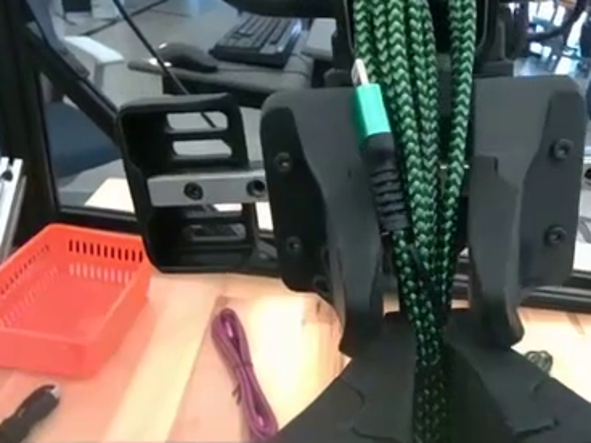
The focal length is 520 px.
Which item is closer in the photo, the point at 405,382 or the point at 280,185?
the point at 405,382

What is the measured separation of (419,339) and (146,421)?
389 millimetres

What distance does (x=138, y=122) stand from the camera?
17.1cm

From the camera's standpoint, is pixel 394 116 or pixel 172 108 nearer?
pixel 394 116

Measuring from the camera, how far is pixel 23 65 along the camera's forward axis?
0.51 m

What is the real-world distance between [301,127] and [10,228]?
50.0cm

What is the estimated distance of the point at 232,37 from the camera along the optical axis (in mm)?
1185

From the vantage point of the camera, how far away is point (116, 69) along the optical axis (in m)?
1.93

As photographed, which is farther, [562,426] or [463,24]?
[463,24]

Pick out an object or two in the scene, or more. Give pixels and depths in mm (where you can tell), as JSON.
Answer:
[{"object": "green plug", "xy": [370, 114], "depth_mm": 104}, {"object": "bundled strands", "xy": [421, 339]}]

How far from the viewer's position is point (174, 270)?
184 mm

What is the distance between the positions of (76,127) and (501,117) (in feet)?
6.15

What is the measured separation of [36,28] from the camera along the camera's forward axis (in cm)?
50.0

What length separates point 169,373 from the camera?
474 mm

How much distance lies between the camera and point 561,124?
125 millimetres

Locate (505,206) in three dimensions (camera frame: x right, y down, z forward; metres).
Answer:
(0.042, -0.003, 0.099)

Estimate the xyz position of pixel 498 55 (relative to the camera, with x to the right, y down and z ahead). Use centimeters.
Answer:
(6.0, -4.9, 14.7)

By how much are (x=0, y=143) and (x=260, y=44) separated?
0.72 metres
